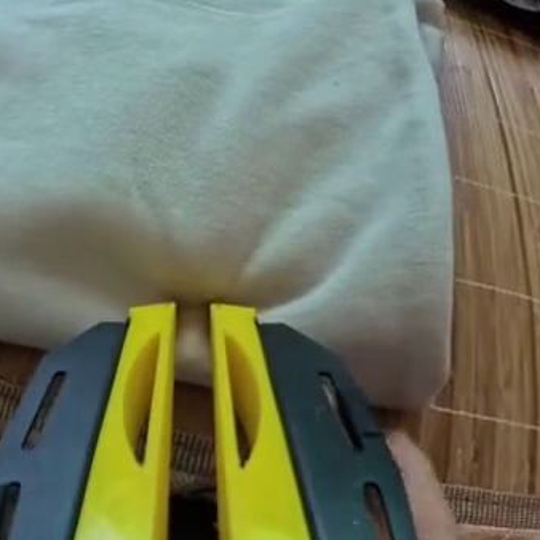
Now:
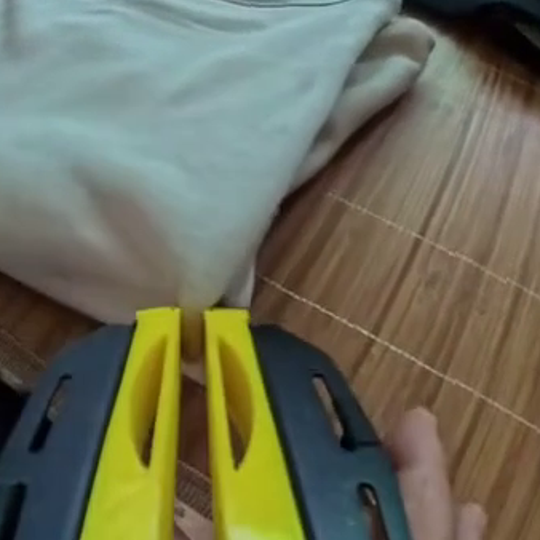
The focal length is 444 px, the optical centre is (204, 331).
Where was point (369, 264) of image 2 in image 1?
[494, 229]
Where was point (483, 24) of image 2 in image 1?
out of view
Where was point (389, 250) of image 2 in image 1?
[500, 212]
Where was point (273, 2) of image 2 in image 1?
out of view
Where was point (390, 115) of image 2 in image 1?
hidden
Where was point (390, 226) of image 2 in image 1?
[489, 189]
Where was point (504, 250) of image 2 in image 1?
out of view
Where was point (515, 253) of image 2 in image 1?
out of view
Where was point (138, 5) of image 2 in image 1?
out of view
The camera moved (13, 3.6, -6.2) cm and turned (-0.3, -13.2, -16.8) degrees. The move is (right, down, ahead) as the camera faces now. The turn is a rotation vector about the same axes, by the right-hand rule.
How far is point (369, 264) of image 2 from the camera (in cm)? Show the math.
In image 1: (494, 229)
Lens distortion: too large to triangulate
Depth by eye ≈ 23.8 cm
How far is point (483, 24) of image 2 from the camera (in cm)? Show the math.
In image 1: out of view, so can't triangulate
Depth by eye ≈ 29.6 cm
